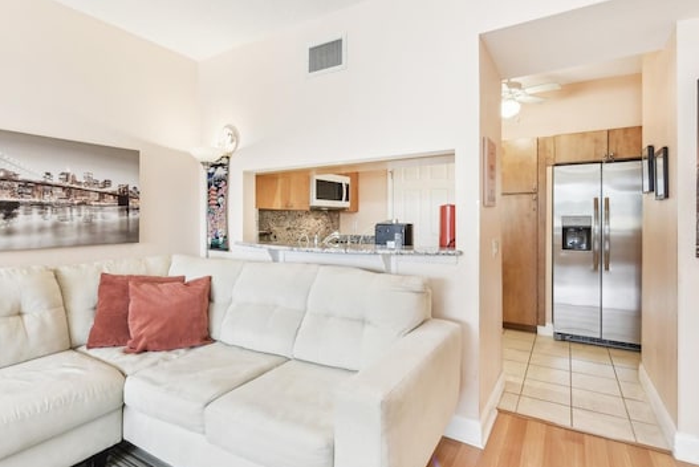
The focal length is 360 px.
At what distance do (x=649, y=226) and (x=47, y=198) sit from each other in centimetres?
413

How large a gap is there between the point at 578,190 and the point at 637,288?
3.44 feet

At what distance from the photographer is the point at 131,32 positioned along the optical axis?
9.47 feet

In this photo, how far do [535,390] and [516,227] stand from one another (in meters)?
1.84

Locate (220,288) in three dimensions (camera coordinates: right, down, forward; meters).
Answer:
(-0.88, 0.37, 2.54)

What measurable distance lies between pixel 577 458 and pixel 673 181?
62.4 inches

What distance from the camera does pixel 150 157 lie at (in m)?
3.11

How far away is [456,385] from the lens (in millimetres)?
1953

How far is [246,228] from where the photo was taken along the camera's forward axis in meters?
3.20

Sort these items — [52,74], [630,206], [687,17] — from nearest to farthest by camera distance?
1. [687,17]
2. [52,74]
3. [630,206]

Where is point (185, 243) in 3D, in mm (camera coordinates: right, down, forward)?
(-1511, 85, 3409)

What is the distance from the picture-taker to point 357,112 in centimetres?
248

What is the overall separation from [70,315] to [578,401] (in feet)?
11.0

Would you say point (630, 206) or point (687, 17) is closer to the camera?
point (687, 17)

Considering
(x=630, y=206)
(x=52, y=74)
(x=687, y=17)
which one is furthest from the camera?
(x=630, y=206)

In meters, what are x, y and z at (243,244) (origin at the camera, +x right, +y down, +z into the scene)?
(-0.88, 0.09, 3.08)

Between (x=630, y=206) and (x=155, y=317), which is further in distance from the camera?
(x=630, y=206)

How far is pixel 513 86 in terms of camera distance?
10.7 feet

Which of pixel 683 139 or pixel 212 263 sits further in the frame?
pixel 212 263

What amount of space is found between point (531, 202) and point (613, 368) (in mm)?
1703

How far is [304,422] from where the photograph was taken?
144 centimetres

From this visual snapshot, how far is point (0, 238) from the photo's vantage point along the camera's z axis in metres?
2.33

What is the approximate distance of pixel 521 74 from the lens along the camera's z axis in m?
2.59
